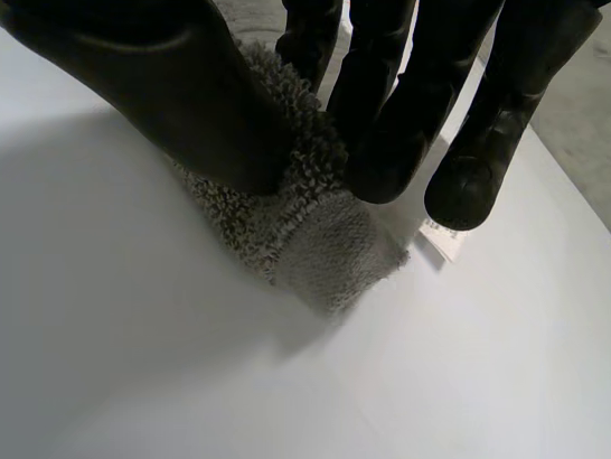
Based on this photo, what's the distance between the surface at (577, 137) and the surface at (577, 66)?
Approximately 0.085 m.
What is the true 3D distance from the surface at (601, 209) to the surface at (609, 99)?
Somewhere around 0.140 m.
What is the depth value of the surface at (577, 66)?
I'd say 0.516 m.
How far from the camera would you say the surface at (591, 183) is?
The camera is 0.552 m from the surface at (591, 183).
